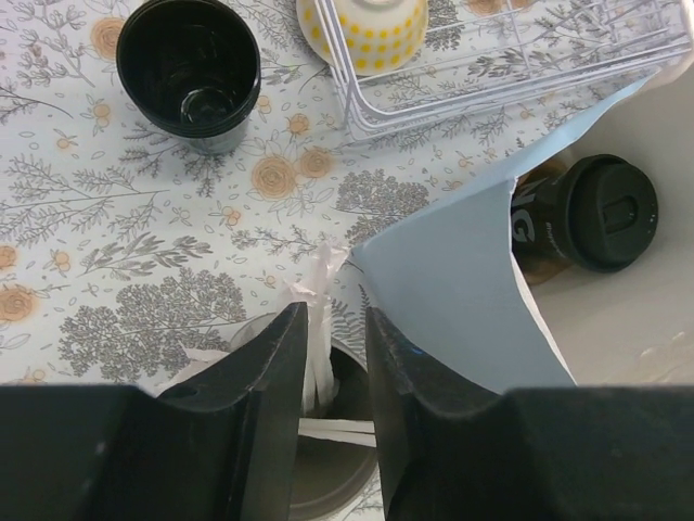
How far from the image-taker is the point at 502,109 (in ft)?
1.414

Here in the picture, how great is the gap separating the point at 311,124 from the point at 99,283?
23.4cm

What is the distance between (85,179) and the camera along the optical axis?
360mm

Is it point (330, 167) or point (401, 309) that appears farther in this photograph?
point (330, 167)

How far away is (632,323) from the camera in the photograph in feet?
0.766

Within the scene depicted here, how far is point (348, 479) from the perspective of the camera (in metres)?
0.246

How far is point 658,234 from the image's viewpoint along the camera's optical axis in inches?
12.58

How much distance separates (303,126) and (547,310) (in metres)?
0.261

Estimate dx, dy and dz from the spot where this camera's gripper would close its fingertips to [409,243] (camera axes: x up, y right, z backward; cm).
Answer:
(3.0, 4.3, -10.0)

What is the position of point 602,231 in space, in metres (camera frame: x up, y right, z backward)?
(0.023, 0.182, -0.291)

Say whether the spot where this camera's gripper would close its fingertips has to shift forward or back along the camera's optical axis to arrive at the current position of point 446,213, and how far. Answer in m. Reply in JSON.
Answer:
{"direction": "forward", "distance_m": 0.041}

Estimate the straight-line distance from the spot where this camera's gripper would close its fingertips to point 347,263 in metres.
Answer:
0.248

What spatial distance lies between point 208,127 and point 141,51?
0.071 meters

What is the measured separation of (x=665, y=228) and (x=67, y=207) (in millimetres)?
477

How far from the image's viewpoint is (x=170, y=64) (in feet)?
1.032

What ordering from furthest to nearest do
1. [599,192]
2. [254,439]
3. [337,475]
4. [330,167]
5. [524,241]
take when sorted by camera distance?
[330,167] → [524,241] → [599,192] → [337,475] → [254,439]

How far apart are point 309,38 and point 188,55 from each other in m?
0.115

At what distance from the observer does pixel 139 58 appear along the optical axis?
282 millimetres

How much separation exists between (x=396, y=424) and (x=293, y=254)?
32.3 cm

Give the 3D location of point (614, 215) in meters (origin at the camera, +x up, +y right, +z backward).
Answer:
(0.035, 0.199, -0.303)

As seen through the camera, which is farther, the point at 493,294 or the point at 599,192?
the point at 599,192

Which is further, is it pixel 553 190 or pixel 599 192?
pixel 553 190

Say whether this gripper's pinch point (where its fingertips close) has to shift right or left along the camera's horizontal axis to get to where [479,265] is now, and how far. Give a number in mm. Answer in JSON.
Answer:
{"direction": "right", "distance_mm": 59}

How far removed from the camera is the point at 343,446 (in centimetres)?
26.8

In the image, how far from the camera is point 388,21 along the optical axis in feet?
1.137

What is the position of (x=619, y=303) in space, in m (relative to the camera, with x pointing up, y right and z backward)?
(-0.025, 0.179, -0.267)

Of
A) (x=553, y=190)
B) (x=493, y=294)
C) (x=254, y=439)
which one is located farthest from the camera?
(x=553, y=190)
